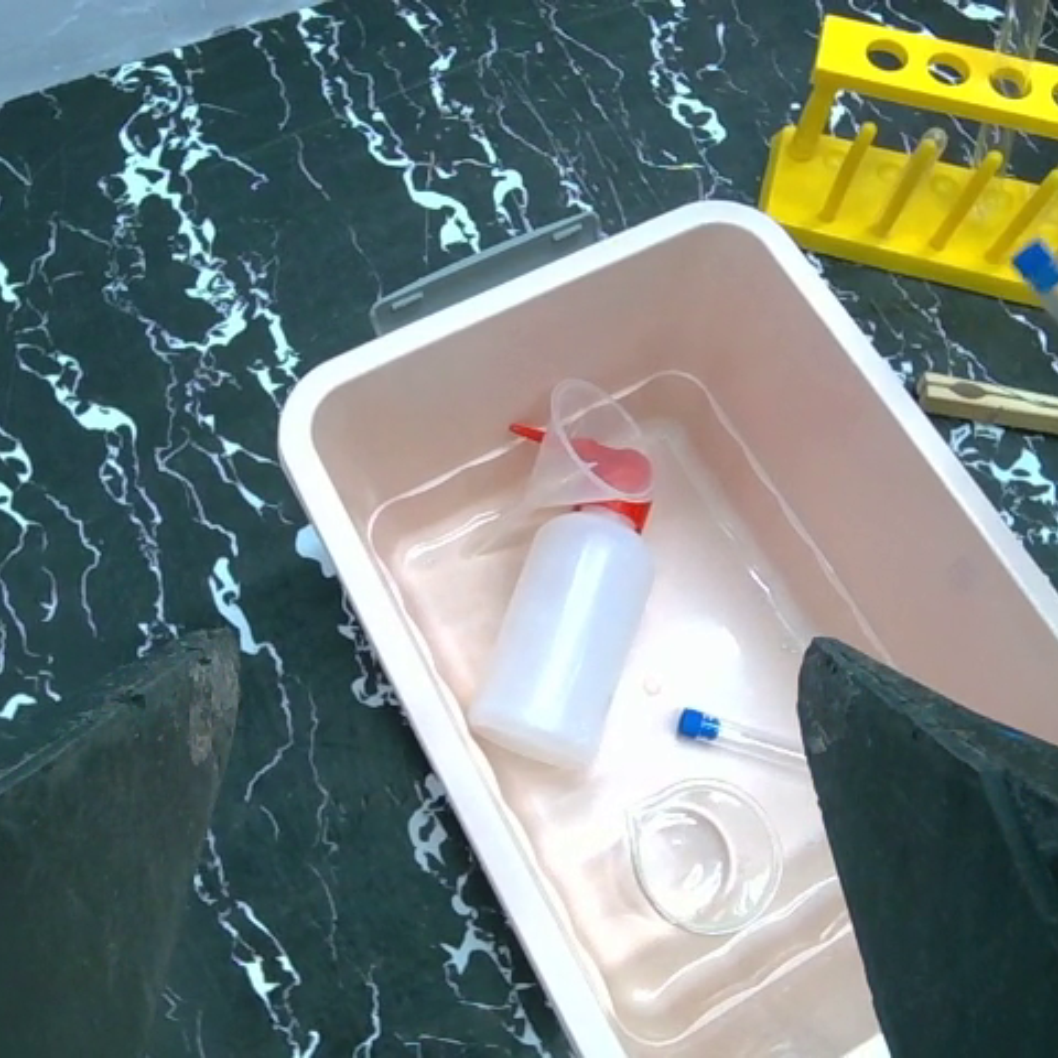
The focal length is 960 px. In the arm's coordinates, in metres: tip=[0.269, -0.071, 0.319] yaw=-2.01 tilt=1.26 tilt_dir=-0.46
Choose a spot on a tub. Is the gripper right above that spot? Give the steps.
Tub: at (351, 452)
Going straight down, the gripper lands at: (494, 785)
Offset right in the picture ≈ -0.058 m
Offset up in the picture ≈ 0.135 m
Picture right, in the arm's axes = (cos(yaw), sin(yaw)) = (cos(-2.01), sin(-2.01)) = (-0.425, -0.905)
Picture up, in the arm's axes = (-sin(yaw), cos(yaw)) = (0.905, -0.425)
Move = offset right × picture right + offset up × picture up = -0.058 × (-0.425, -0.905) + 0.135 × (0.905, -0.425) = (0.147, -0.005) m
Target = tip + move = (0.269, -0.071) + (0.147, -0.005) = (0.416, -0.076) m
Distance to move = √(0.147² + (-0.005)²) = 0.147 m
Lined up (within 0.02 m)? 0.147 ≥ 0.02, so no
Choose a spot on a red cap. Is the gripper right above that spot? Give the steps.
Red cap: at (624, 512)
Going straight down, the gripper lands at: (494, 785)
Offset right in the picture ≈ 0.061 m
Offset up in the picture ≈ 0.137 m
Picture right, in the arm's axes = (cos(yaw), sin(yaw)) = (cos(-2.01), sin(-2.01)) = (-0.425, -0.905)
Picture up, in the arm's axes = (-sin(yaw), cos(yaw)) = (0.905, -0.425)
Move = offset right × picture right + offset up × picture up = 0.061 × (-0.425, -0.905) + 0.137 × (0.905, -0.425) = (0.098, -0.113) m
Target = tip + move = (0.269, -0.071) + (0.098, -0.113) = (0.367, -0.184) m
Distance to move = √(0.098² + (-0.113)²) = 0.150 m
Lined up (within 0.02 m)? 0.150 ≥ 0.02, so no
